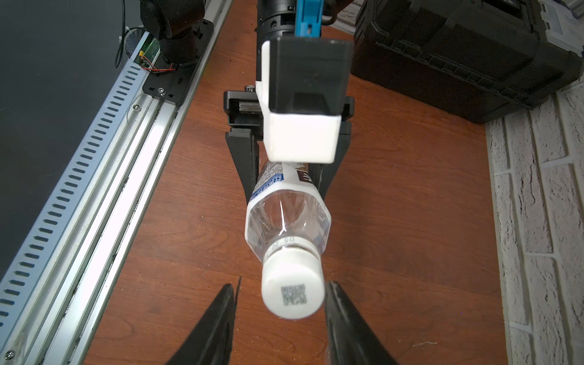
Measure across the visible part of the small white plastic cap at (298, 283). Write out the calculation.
Actual size ~ 2.6 cm
Endpoints: (261, 283), (324, 283)
Apparent size = 324 - 261 = 63 px
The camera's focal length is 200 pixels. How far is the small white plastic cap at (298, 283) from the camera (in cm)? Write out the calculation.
Depth = focal length * actual size / apparent size = 200 * 2.6 / 63 = 8.3 cm
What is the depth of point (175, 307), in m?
0.31
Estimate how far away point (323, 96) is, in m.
0.07
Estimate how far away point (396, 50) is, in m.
0.40
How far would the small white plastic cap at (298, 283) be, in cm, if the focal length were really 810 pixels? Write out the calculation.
Depth = focal length * actual size / apparent size = 810 * 2.6 / 63 = 33.4 cm
